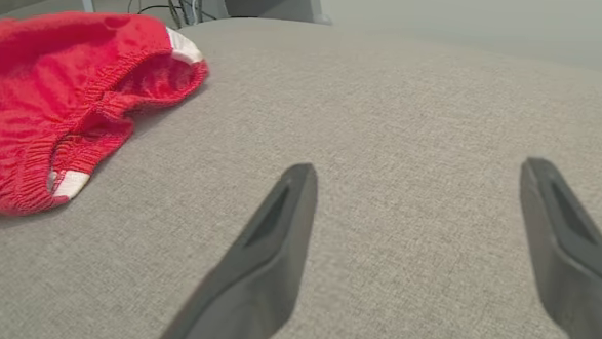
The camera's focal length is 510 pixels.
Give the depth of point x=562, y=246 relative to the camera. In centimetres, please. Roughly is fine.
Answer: 8
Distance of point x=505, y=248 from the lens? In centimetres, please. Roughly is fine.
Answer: 24
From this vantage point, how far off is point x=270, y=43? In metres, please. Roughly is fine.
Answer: 0.53
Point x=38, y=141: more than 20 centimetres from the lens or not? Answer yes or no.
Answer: Yes
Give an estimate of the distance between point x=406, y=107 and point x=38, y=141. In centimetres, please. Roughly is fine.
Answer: 25
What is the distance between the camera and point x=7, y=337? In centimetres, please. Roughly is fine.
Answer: 28
